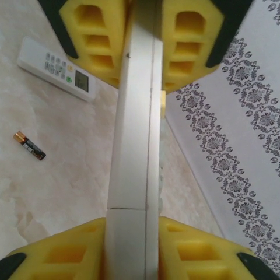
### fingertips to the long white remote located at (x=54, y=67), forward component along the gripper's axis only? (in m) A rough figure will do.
0.30

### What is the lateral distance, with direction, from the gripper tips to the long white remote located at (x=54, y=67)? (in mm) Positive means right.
-115

